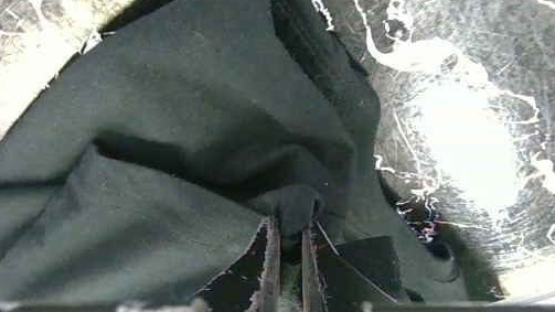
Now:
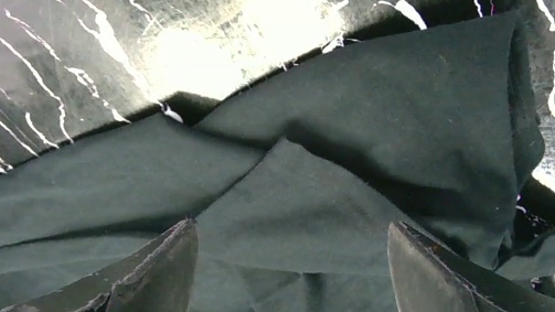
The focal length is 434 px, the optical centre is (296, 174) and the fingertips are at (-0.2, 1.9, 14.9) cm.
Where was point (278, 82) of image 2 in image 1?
[42, 106]
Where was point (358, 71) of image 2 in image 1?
[119, 71]
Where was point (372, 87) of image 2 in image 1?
[146, 86]
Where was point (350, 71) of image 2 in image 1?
[110, 74]
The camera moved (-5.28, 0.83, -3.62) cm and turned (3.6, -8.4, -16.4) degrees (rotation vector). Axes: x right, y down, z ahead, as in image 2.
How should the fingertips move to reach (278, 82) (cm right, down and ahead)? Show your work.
Match in image 1: (42, 106)
Lens distortion: small
Corrected for the turn = (42, 106) rotated by (-3.6, 8.4, 16.4) degrees = (146, 82)
Disparity in x = 146 - 278 = -132 px
Pixels from centre = 146 - 296 = -150 px
Depth = (focal length * move right - pixels from centre * move ahead) / disparity = (434 * (-5.28) - (-150) * (-3.62)) / (-132) = (-2291.52 - 543) / (-132) = -2834.52 / (-132) = 21.5 cm
Right of the camera = (x - centre x) * depth / focal length = (278 - 296) * 21.5 / 434 = -0.9 cm
Down from the camera = (y - centre y) * depth / focal length = (82 - 174) * 21.5 / 434 = -4.6 cm
Offset = (right, down, depth) - fingertips = (-0.9, -4.6, 21.5) - (-0.2, 1.9, 14.9) = (-0.7, -6.5, 6.6) cm
Is that point where the fingertips would close? no
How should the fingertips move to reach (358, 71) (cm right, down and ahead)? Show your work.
Match in image 1: (119, 71)
Lens distortion: small
Corrected for the turn = (119, 71) rotated by (-3.6, 8.4, 16.4) degrees = (221, 69)
Disparity in x = 221 - 358 = -137 px
Pixels from centre = 221 - 296 = -75 px
Depth = (focal length * move right - pixels from centre * move ahead) / disparity = (434 * (-5.28) - (-75) * (-3.62)) / (-137) = (-2291.52 - 271.5) / (-137) = -2563.02 / (-137) = 18.7 cm
Right of the camera = (x - centre x) * depth / focal length = (358 - 296) * 18.7 / 434 = 2.7 cm
Down from the camera = (y - centre y) * depth / focal length = (71 - 174) * 18.7 / 434 = -4.4 cm
Offset = (right, down, depth) - fingertips = (2.7, -4.4, 18.7) - (-0.2, 1.9, 14.9) = (2.9, -6.3, 3.8) cm
Is that point where the fingertips would close? no
